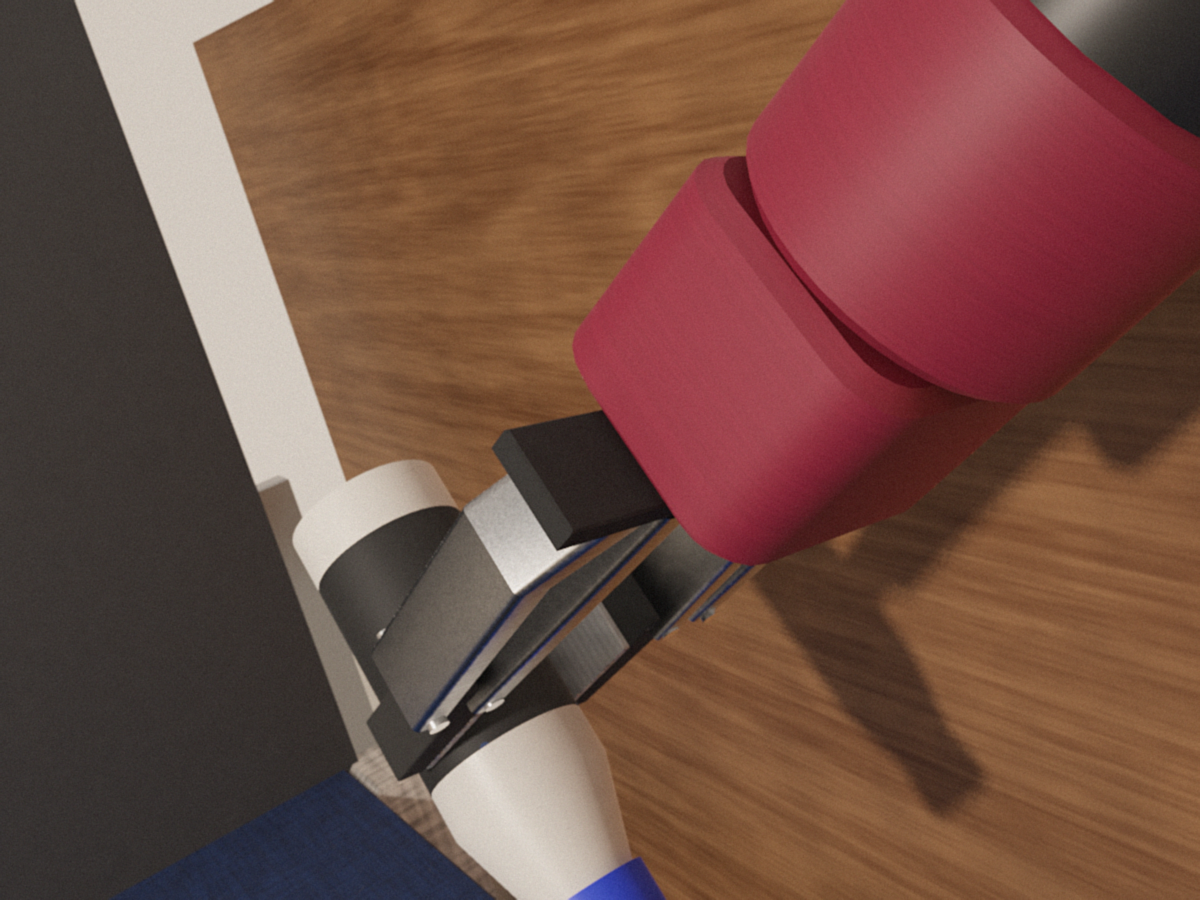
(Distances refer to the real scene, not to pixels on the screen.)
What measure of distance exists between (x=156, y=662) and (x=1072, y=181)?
75.5 cm

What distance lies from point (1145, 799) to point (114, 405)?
625mm

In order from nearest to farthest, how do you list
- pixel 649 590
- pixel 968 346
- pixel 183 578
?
pixel 968 346 < pixel 649 590 < pixel 183 578

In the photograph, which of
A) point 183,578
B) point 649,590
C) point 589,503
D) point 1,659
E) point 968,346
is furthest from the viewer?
point 183,578

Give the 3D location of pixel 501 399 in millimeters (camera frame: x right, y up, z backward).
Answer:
(-49, 25, -641)

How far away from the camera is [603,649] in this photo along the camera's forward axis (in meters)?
0.322

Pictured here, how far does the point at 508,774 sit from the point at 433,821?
622mm

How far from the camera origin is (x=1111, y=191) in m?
0.171

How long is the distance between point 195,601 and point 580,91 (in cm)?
48.8

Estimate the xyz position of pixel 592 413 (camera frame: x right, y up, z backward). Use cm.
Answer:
(-0.1, 0.7, -23.1)

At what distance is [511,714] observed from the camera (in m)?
0.305

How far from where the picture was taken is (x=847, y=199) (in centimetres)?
18.8

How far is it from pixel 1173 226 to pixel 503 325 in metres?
0.450

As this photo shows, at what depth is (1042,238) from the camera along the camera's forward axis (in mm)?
177

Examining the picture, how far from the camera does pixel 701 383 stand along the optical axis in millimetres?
212

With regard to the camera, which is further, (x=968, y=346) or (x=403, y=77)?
(x=403, y=77)

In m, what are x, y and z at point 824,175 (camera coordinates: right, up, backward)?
(0.033, 0.040, -0.190)

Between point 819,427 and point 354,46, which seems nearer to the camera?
point 819,427

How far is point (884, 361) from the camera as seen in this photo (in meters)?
0.197

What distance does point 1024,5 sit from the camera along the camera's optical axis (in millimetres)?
167

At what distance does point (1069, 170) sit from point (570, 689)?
0.202 meters

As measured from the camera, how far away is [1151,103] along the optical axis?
0.540 feet

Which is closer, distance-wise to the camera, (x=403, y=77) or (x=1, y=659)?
(x=403, y=77)
